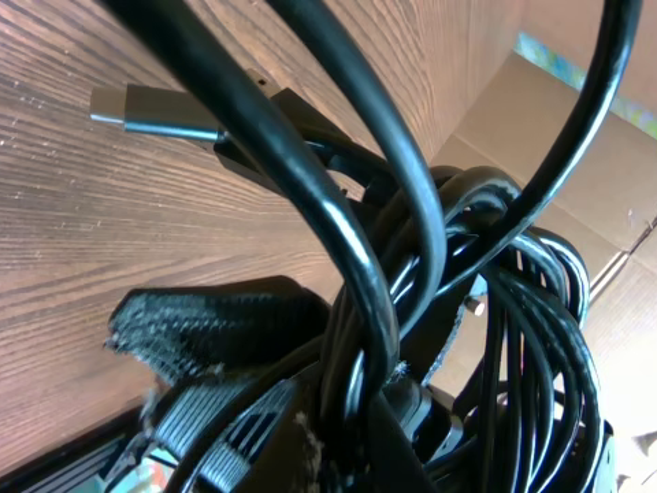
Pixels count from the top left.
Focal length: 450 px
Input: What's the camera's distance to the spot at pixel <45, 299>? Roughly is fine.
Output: About 10 inches.
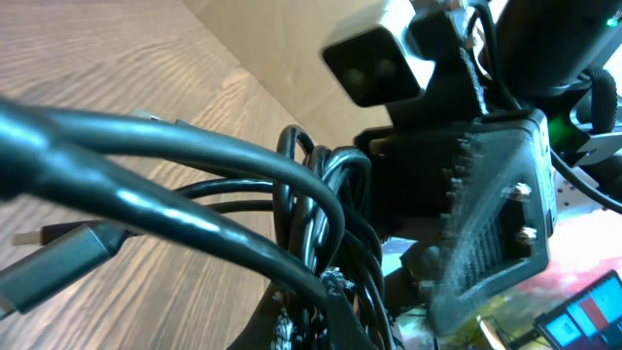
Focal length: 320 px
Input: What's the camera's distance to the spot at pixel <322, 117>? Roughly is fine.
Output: About 36 inches.
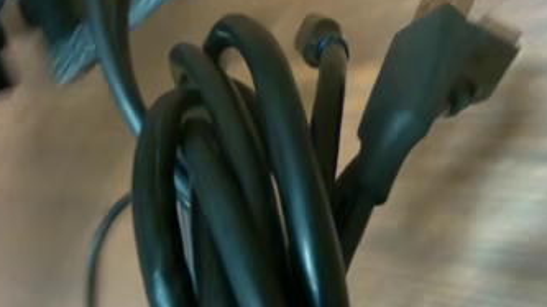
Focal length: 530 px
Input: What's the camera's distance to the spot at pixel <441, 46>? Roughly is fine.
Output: About 4 inches.
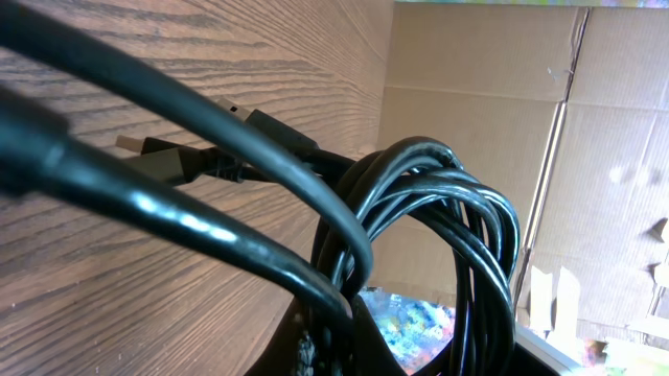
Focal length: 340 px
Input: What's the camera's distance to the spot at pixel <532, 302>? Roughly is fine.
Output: About 36 inches.
